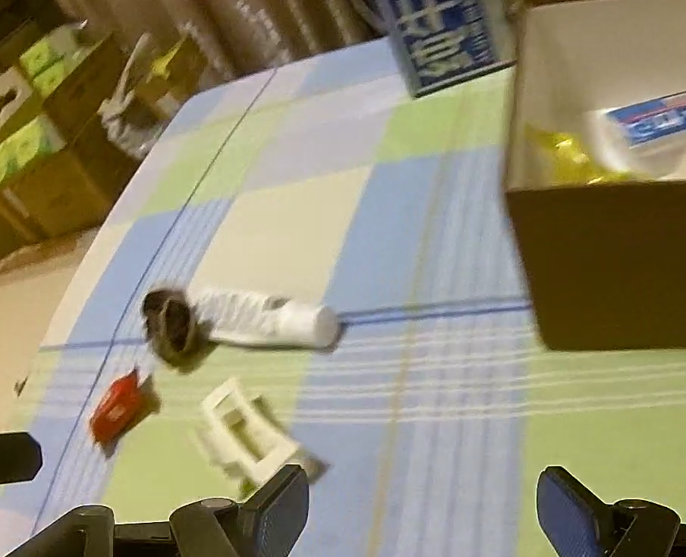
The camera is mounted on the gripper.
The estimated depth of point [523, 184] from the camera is 261mm.
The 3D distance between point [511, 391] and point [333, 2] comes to 1430mm.
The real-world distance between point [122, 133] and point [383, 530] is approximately 1157mm.
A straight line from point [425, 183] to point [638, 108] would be 179mm long.
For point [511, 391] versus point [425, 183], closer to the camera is point [511, 391].
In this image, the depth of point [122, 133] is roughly 1197mm.
